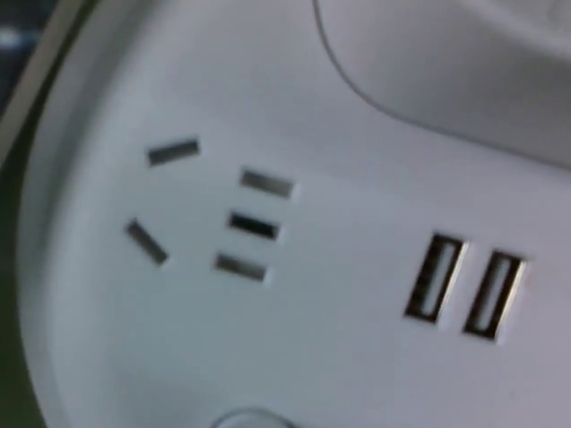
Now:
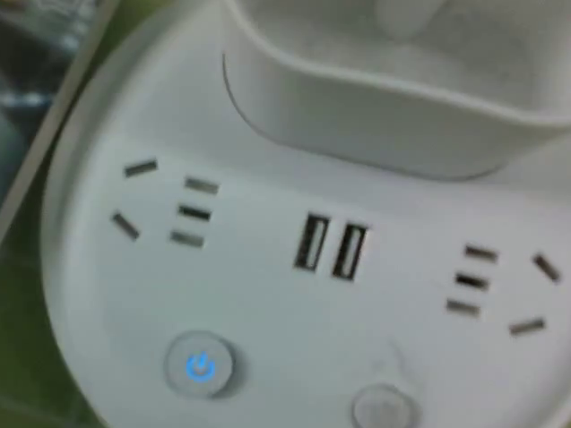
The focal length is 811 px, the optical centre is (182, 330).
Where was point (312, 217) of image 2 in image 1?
[438, 237]
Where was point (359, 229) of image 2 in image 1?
[509, 260]
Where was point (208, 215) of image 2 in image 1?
[274, 230]
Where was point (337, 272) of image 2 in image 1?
[470, 326]
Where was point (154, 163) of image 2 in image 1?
[195, 144]
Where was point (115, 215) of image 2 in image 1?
[130, 225]
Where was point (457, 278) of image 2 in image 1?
out of view
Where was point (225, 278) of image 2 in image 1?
[297, 329]
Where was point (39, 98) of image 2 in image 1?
[16, 37]
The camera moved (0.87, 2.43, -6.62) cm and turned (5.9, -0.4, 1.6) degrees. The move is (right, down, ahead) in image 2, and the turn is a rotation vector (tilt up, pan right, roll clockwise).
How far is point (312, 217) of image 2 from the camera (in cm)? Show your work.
Same point in image 1: (438, 237)
Lens distortion: small
Without the rotation = (438, 237) rotated by (-5.9, 0.4, -1.6) degrees = (441, 314)
Disparity in x = 441 - 312 = 129 px
Pixels from centre = 441 - 182 = 259 px
Depth = (focal length · move right - pixels from centre · move ahead) / disparity = (811 · 0.87 - 259 · (-6.62)) / 129 = (705.57 - (-1714.58)) / 129 = 2420.15 / 129 = 18.8 cm
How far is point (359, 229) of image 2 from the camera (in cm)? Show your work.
Same point in image 1: (509, 260)
Lens distortion: small
Without the rotation = (509, 260) rotated by (-5.9, 0.4, -1.6) degrees = (513, 334)
Disparity in x = 513 - 359 = 154 px
Pixels from centre = 513 - 182 = 331 px
Depth = (focal length · move right - pixels from centre · move ahead) / disparity = (811 · 0.87 - 331 · (-6.62)) / 154 = (705.57 - (-2191.22)) / 154 = 2896.79 / 154 = 18.8 cm
